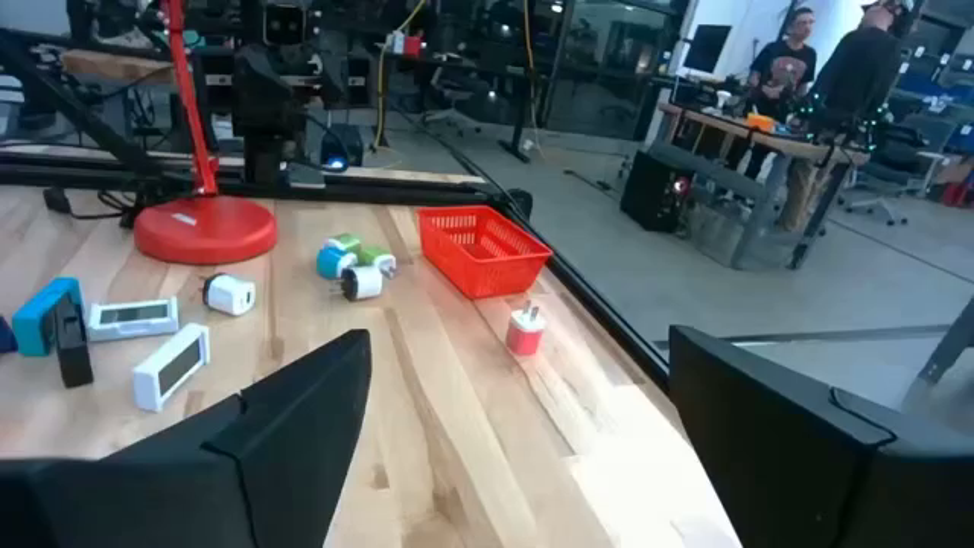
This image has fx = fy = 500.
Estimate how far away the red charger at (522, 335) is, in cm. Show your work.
True size ~ 4.7 cm
Endpoints: (517, 354), (532, 307)
Apparent size = sqrt((532 - 517)**2 + (354 - 307)**2) = 49 px
Distance = focal length * true size / apparent size = 500 * 4.7 / 49 = 48.0 cm
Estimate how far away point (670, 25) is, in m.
4.61
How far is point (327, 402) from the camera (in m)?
0.08
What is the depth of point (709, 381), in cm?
9.0
